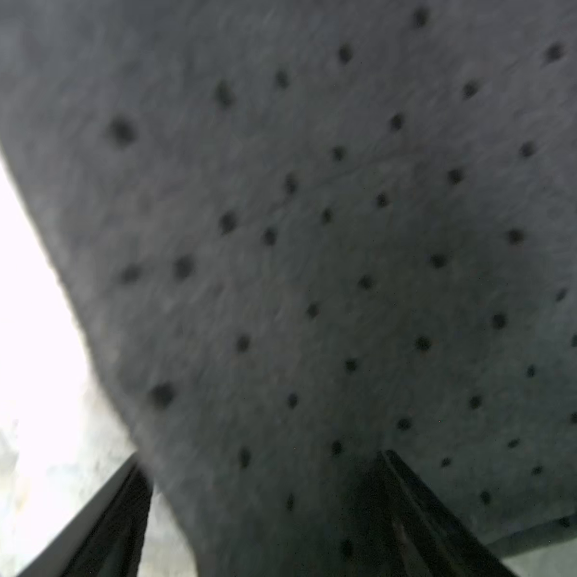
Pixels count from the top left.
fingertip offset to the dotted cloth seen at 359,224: Right by 3 centimetres, then up by 6 centimetres, then forward by 3 centimetres
